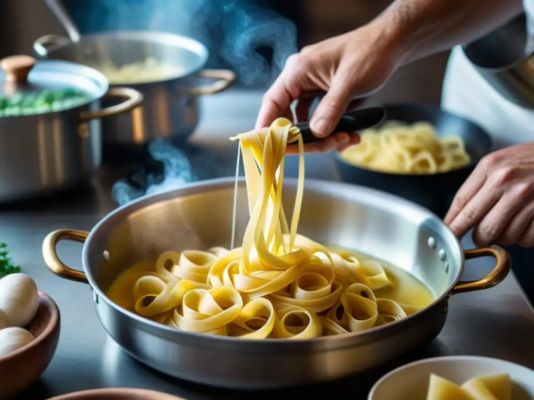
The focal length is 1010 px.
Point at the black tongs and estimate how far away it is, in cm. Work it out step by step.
Pixel: (347, 123)
Edges: (291, 143), (384, 113)
Size in the image = sqrt((384 - 291)**2 + (143 - 113)**2) = 98 px
Physical size ~ 11.2 cm
Depth = focal length * physical size / size in the image = 1010 * 11.2 / 98 = 115.4 cm
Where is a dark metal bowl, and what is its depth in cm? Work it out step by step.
Pixel: (424, 183)
Edges: (343, 181), (487, 133)
Size in the image = sqrt((487 - 343)**2 + (181 - 133)**2) = 152 px
Physical size ~ 19.1 cm
Depth = focal length * physical size / size in the image = 1010 * 19.1 / 152 = 126.9 cm
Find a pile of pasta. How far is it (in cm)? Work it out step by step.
Pixel: (267, 270)
Edges: (143, 274), (385, 272)
Size in the image = sqrt((385 - 143)**2 + (274 - 272)**2) = 242 px
Physical size ~ 25.5 cm
Depth = focal length * physical size / size in the image = 1010 * 25.5 / 242 = 106.4 cm
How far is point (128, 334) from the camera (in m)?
0.929
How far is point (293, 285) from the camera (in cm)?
106.8
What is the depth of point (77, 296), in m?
1.124
